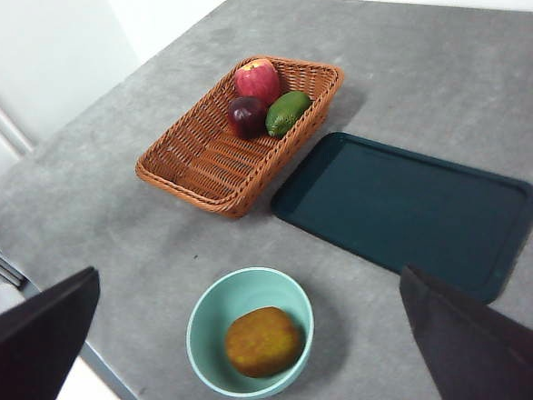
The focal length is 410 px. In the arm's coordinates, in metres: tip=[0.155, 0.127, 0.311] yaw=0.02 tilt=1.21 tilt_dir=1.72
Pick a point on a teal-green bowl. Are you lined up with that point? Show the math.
Teal-green bowl: pixel (224, 305)
Spot straight below the gripper: below the picture
Error right in the picture ≈ -0.111 m
Error up in the picture ≈ 0.151 m
Picture right, in the arm's axes = (cos(yaw), sin(yaw)) = (cos(0.02), sin(0.02)) = (1.000, 0.020)
Picture up, in the arm's axes = (-sin(yaw), cos(yaw)) = (-0.020, 1.000)
Move = error right × picture right + error up × picture up = -0.111 × (1.000, 0.020) + 0.151 × (-0.020, 1.000) = (-0.114, 0.149) m
Goal = tip + move = (0.155, 0.127) + (-0.114, 0.149) = (0.041, 0.276) m
Length of the move = √((-0.114)² + 0.149²) = 0.188 m
Lined up (within 0.02 m)? 0.188 ≥ 0.02, so no
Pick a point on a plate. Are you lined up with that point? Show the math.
Plate: pixel (406, 205)
Spot straight below the gripper: below the picture
Error right in the picture ≈ 0.097 m
Error up in the picture ≈ 0.259 m
Picture right, in the arm's axes = (cos(yaw), sin(yaw)) = (cos(0.02), sin(0.02)) = (1.000, 0.020)
Picture up, in the arm's axes = (-sin(yaw), cos(yaw)) = (-0.020, 1.000)
Move = error right × picture right + error up × picture up = 0.097 × (1.000, 0.020) + 0.259 × (-0.020, 1.000) = (0.092, 0.261) m
Goal = tip + move = (0.155, 0.127) + (0.092, 0.261) = (0.247, 0.388) m
Length of the move = √(0.092² + 0.261²) = 0.277 m
Lined up (within 0.02 m)? 0.277 ≥ 0.02, so no
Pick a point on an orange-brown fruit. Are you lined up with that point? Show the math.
Orange-brown fruit: pixel (263, 342)
Spot straight below the gripper: below the picture
Error right in the picture ≈ -0.069 m
Error up in the picture ≈ 0.104 m
Picture right, in the arm's axes = (cos(yaw), sin(yaw)) = (cos(0.02), sin(0.02)) = (1.000, 0.020)
Picture up, in the arm's axes = (-sin(yaw), cos(yaw)) = (-0.020, 1.000)
Move = error right × picture right + error up × picture up = -0.069 × (1.000, 0.020) + 0.104 × (-0.020, 1.000) = (-0.071, 0.103) m
Goal = tip + move = (0.155, 0.127) + (-0.071, 0.103) = (0.084, 0.230) m
Length of the move = √((-0.071)² + 0.103²) = 0.125 m
Lined up (within 0.02 m)? 0.125 ≥ 0.02, so no
